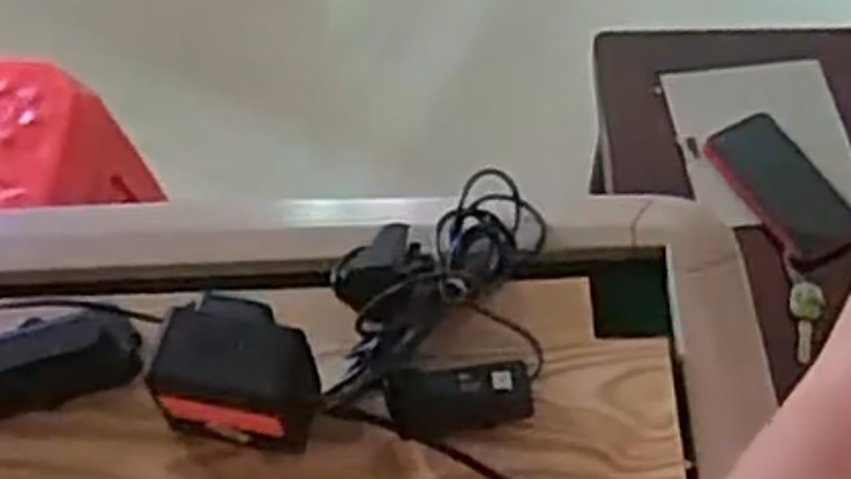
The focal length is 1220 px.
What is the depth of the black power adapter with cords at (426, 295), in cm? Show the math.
Edges: (478, 170), (478, 430)
Real size ≈ 14.8 cm
Apparent size = 430 - 170 = 260 px
Distance from the camera = focal length × real size / apparent size = 1220 × 14.8 / 260 = 69.4 cm
